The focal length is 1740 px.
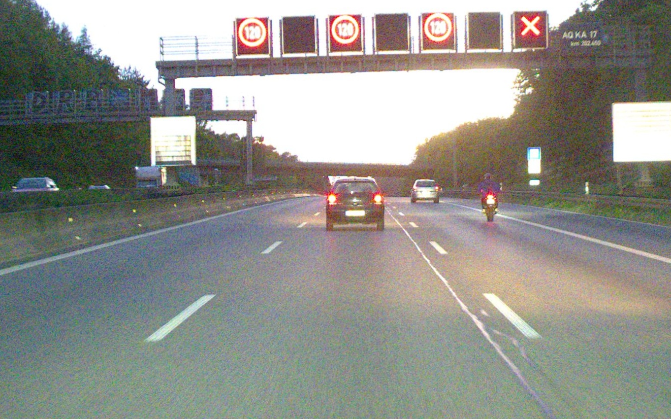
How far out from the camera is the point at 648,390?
12.4 meters

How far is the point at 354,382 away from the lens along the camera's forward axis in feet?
41.8

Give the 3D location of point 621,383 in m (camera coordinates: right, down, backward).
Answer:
(2.11, 1.27, -12.77)

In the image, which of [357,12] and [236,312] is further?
[357,12]

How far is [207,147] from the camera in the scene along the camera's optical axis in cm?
7141

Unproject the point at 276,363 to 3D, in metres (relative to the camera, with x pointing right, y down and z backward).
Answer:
(-0.48, 1.24, -14.12)

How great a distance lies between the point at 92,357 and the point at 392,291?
27.7 ft

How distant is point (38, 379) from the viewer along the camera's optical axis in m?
13.1

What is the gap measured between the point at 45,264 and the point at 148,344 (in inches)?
551

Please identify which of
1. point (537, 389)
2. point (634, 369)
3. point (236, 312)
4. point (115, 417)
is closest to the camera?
point (115, 417)

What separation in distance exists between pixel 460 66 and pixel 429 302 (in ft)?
170

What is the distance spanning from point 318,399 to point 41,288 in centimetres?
1196

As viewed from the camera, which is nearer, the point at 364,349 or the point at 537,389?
the point at 537,389

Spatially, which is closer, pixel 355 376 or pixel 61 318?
pixel 355 376

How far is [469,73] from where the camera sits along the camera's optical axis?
71.3 metres

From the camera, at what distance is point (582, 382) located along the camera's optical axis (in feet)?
42.2

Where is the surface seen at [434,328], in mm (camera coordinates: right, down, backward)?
(980, 1175, -17178)

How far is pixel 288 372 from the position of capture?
1350 cm

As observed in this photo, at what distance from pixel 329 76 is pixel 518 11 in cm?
816

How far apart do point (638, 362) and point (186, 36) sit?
58.7 metres

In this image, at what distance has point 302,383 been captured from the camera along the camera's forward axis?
1269 centimetres

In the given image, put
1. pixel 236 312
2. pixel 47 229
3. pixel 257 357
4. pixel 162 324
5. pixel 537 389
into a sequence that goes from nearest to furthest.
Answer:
1. pixel 537 389
2. pixel 257 357
3. pixel 162 324
4. pixel 236 312
5. pixel 47 229

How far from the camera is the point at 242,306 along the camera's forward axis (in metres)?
20.2
